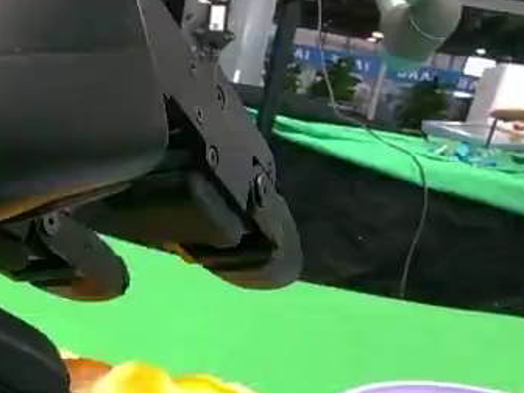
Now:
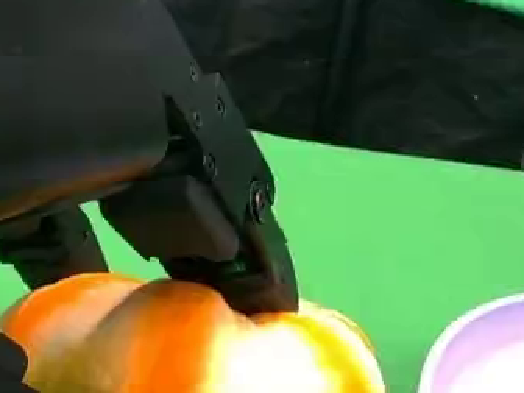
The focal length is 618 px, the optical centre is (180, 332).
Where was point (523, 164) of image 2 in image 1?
[401, 295]
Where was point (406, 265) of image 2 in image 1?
[301, 361]
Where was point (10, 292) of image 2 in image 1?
out of view
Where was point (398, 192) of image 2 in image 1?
[295, 307]
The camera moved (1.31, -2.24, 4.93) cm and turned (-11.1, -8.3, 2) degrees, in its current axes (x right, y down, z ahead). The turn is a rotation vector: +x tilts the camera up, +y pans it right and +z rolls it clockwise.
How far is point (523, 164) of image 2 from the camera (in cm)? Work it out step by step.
Same point in image 1: (401, 295)
Lens distortion: small
Corrected for the turn = (401, 295) rotated by (11.1, 8.3, -2) degrees = (514, 155)
Shift in x = 514 - 523 = -9 px, too small to triangulate
Depth by eye: about 73.8 cm
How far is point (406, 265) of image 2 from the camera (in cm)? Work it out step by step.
Same point in image 1: (301, 361)
Lens distortion: small
Corrected for the turn = (301, 361) rotated by (11.1, 8.3, -2) degrees = (398, 233)
Shift in y = 233 - 265 = -32 px
Pixels from centre = 233 - 332 = -99 px
Depth = (focal length * move down - pixels from centre * move ahead) / shift = (618 * (-2.24) - (-99) * 4.93) / (-32) = (-1384.32 - (-488.07)) / (-32) = -896.25 / (-32) = 28.0 cm
